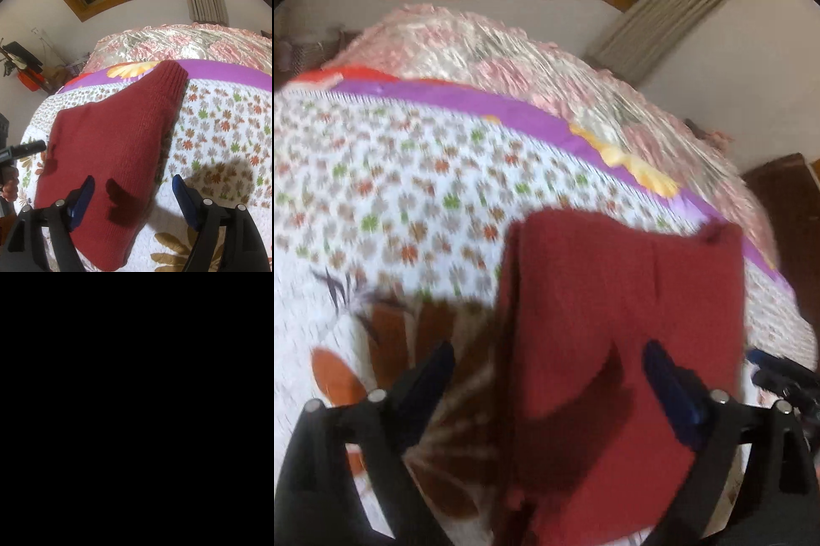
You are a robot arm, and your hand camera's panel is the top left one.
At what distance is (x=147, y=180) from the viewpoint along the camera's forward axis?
0.125 meters

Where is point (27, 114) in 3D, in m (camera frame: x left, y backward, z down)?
(1.540, -1.325, -0.331)

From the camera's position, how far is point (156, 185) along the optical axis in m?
0.135

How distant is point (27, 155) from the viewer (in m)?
0.188

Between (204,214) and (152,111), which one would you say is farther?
(152,111)

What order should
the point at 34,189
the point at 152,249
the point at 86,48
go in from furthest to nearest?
the point at 86,48 > the point at 34,189 > the point at 152,249

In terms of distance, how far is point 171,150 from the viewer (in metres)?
0.142

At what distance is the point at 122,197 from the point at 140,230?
0.052 metres

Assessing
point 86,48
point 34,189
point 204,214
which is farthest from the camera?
point 86,48

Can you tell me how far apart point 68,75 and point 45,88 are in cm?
56.7

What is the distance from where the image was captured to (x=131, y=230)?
0.372 ft

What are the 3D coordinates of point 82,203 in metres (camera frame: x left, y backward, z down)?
(0.038, -0.076, 0.048)

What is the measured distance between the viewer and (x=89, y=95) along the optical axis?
0.816 feet

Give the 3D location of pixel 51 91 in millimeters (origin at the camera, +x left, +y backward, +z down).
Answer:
(1235, -1492, -671)

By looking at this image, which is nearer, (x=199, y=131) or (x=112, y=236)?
(x=112, y=236)

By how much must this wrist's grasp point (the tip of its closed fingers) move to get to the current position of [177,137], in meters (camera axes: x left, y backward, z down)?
(-0.050, -0.018, -0.041)

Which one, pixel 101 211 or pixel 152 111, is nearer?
pixel 101 211

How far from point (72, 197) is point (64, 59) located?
8.113 ft

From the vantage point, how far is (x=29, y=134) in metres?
0.337

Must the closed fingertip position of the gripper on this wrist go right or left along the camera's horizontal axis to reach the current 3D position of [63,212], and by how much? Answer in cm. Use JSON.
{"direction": "left", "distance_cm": 4.4}

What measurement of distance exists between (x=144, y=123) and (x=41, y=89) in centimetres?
193.3

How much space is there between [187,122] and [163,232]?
0.422 feet

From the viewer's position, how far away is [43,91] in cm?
143.8

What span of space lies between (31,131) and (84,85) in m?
0.271

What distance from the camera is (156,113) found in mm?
137

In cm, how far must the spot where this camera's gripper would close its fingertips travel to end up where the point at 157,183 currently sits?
2.8

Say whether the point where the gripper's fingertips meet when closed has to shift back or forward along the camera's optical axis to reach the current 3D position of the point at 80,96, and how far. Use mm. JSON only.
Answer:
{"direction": "forward", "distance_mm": 137}
